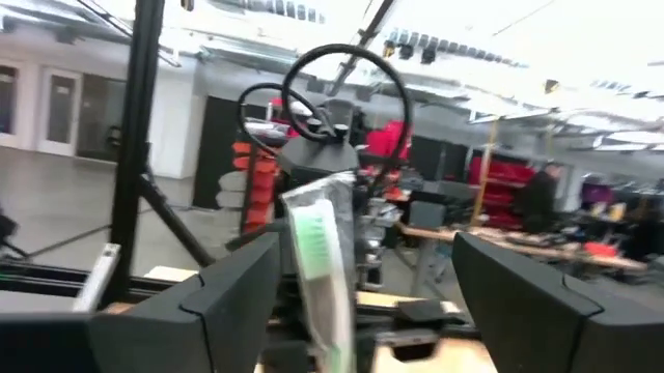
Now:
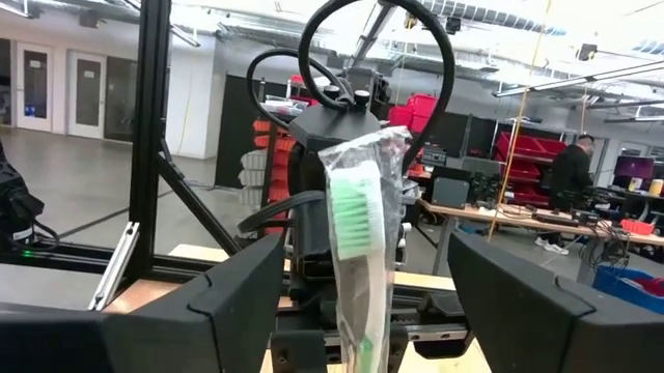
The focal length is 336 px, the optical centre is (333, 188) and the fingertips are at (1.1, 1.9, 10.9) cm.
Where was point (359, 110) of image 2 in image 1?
[338, 141]
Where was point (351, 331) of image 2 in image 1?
[322, 341]
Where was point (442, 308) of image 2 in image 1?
[410, 315]
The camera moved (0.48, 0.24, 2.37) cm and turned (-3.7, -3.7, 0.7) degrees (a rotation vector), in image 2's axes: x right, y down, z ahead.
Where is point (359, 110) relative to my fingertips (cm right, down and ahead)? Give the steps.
Same point in image 1: (338, 141)
Lens distortion: small
Without the rotation = (338, 141) rotated by (3.7, 3.7, -0.7) degrees = (359, 118)
Disparity in y = 118 - 110 = 8 px, too small to triangulate
Depth ≈ 26.3 cm
Right of the camera = (x - centre x) × depth / focal length = (359 - 333) × 26.3 / 336 = 2.0 cm
Down from the camera = (y - centre y) × depth / focal length = (110 - 188) × 26.3 / 336 = -6.1 cm
Offset = (right, down, depth) - fingertips = (2.0, -6.1, 26.3) - (1.1, 1.9, 10.9) = (0.9, -8.0, 15.4) cm
Would the fingertips close on that exact spot? no
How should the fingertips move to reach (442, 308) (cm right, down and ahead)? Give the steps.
Same point in image 1: (410, 315)
Lens distortion: small, but the point shifts too little to triangulate reliably
Depth ≈ 20.5 cm
Right of the camera = (x - centre x) × depth / focal length = (442 - 333) × 20.5 / 336 = 6.7 cm
Down from the camera = (y - centre y) × depth / focal length = (308 - 188) × 20.5 / 336 = 7.3 cm
Offset = (right, down, depth) - fingertips = (6.7, 7.3, 20.5) - (1.1, 1.9, 10.9) = (5.6, 5.4, 9.6) cm
Would the fingertips close on that exact spot? no
